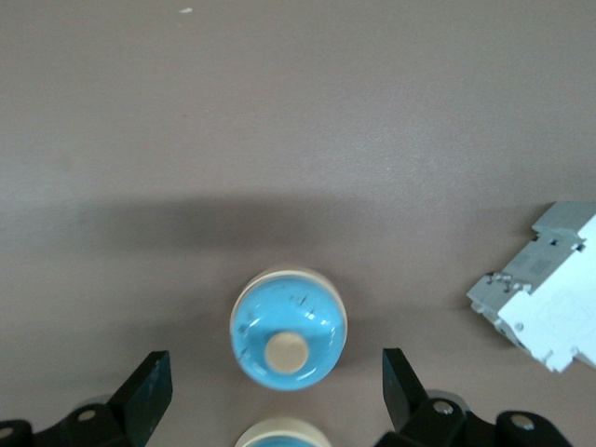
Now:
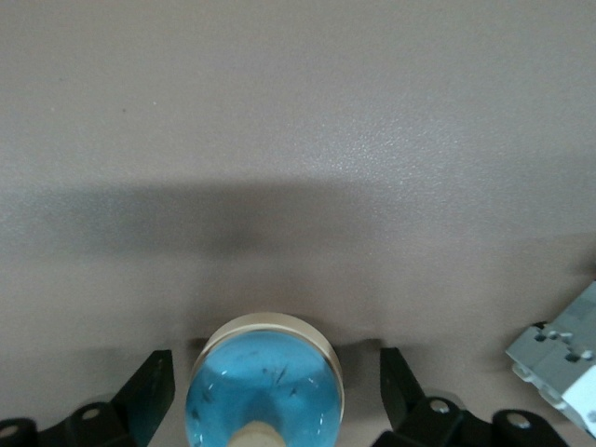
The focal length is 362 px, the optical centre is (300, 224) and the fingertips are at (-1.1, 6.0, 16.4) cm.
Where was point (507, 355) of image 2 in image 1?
[468, 297]
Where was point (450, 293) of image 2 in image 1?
[424, 254]
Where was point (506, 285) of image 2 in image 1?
[466, 244]
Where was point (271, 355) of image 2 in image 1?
[295, 289]
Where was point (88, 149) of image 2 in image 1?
[158, 146]
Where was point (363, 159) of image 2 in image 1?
[360, 151]
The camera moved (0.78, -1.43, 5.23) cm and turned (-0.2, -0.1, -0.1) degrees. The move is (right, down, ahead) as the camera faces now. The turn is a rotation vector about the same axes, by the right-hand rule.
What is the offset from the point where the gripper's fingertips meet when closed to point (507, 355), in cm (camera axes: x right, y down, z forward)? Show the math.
Match in image 1: (468, 297)
Lens distortion: small
Corrected for the turn = (468, 297) rotated by (0.2, 0.1, 0.1) degrees = (469, 296)
Shift in y = 296 - 355 = -59 px
Pixels from centre = 296 - 224 = 72 px
Depth = (focal length * move down - pixels from centre * move ahead) / shift = (362 * (-1.43) - 72 * 5.23) / (-59) = (-517.66 - 376.56) / (-59) = -894.22 / (-59) = 15.2 cm
Right of the camera = (x - centre x) * depth / focal length = (507 - 300) * 15.2 / 362 = 8.7 cm
Down from the camera = (y - centre y) * depth / focal length = (355 - 224) * 15.2 / 362 = 5.5 cm
Offset = (right, down, depth) - fingertips = (8.7, 5.5, 15.2) - (-1.1, 6.0, 16.4) = (9.8, -0.5, -1.2) cm
Between the fingers? no
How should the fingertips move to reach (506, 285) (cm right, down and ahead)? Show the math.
Match in image 1: (466, 244)
Lens distortion: small
Corrected for the turn = (466, 244) rotated by (0.2, 0.1, 0.1) degrees = (467, 243)
Shift in y = 243 - 285 = -42 px
Pixels from centre = 243 - 224 = 19 px
Depth = (focal length * move down - pixels from centre * move ahead) / shift = (362 * (-1.43) - 19 * 5.23) / (-42) = (-517.66 - 99.37) / (-42) = -617.03 / (-42) = 14.7 cm
Right of the camera = (x - centre x) * depth / focal length = (506 - 300) * 14.7 / 362 = 8.4 cm
Down from the camera = (y - centre y) * depth / focal length = (285 - 224) * 14.7 / 362 = 2.5 cm
Offset = (right, down, depth) - fingertips = (8.4, 2.5, 14.7) - (-1.1, 6.0, 16.4) = (9.5, -3.5, -1.7) cm
Between the fingers? no
